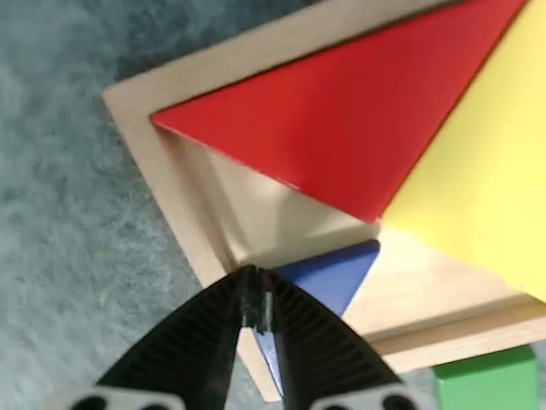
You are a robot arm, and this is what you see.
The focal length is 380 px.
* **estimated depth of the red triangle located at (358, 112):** 10.0 centimetres
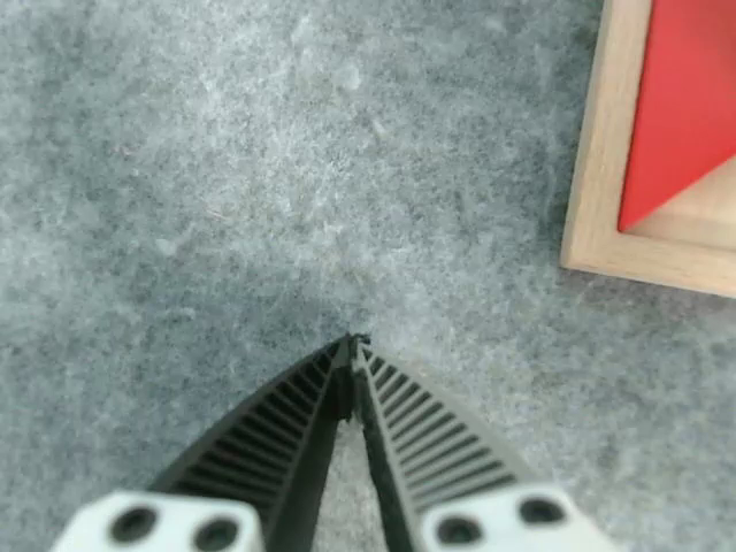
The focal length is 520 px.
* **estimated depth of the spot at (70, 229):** 14.4 centimetres
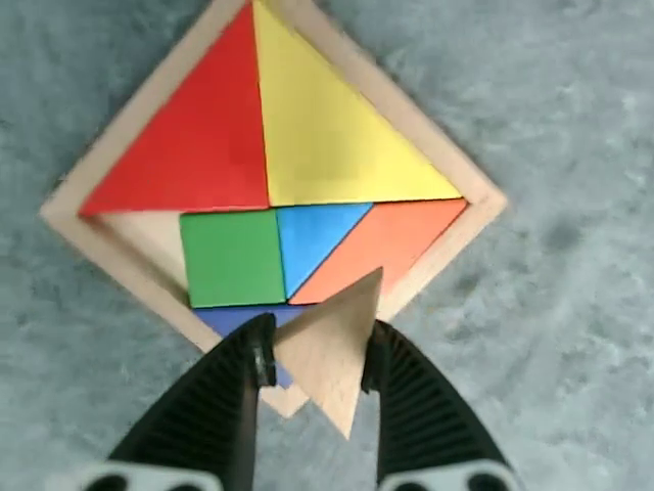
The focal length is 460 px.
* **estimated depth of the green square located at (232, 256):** 17.1 centimetres
